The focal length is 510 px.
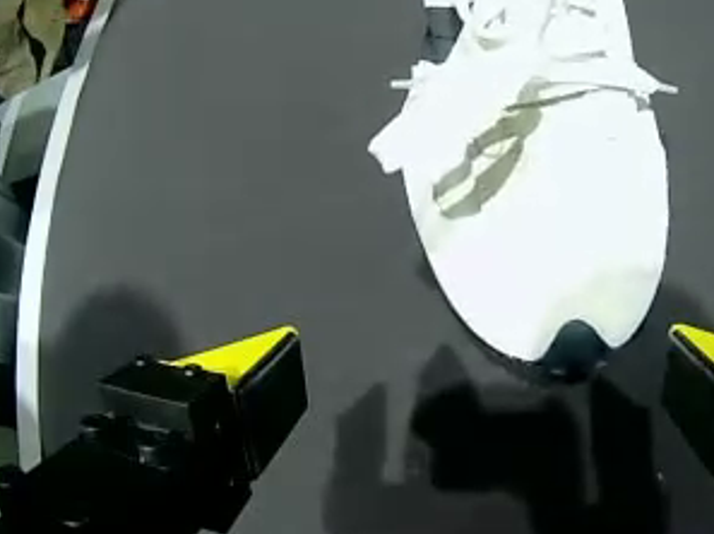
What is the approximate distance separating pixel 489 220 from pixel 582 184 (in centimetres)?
3.4

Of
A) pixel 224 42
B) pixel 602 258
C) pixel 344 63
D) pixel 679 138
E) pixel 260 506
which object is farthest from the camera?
pixel 224 42

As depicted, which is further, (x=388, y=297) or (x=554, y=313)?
(x=388, y=297)

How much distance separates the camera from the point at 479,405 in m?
0.20

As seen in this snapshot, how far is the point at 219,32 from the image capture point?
32.3 cm

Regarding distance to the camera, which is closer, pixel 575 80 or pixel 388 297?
pixel 575 80

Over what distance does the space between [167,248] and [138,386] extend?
215 mm

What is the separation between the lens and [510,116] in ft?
0.51

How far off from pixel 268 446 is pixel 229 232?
180mm

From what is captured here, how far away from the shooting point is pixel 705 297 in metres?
0.18

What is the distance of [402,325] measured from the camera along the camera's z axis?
0.22m

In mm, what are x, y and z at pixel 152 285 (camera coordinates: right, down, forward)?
(-118, 15, 278)

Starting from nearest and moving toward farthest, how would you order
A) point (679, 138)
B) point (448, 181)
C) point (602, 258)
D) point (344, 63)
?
1. point (602, 258)
2. point (448, 181)
3. point (679, 138)
4. point (344, 63)

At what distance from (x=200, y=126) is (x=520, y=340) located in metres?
0.23

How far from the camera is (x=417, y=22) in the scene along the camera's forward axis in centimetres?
26.6

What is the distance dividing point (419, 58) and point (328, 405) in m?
0.18

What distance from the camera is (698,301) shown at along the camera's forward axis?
178 mm

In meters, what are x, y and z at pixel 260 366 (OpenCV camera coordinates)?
(-0.020, 0.021, 0.102)

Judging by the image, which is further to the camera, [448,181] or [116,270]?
[116,270]

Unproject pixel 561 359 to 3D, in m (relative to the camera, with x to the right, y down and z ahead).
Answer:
(0.061, 0.031, 0.148)

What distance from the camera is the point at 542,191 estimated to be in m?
0.15

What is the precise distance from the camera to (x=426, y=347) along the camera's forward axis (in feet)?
0.71

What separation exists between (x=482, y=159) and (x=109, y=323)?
0.24m
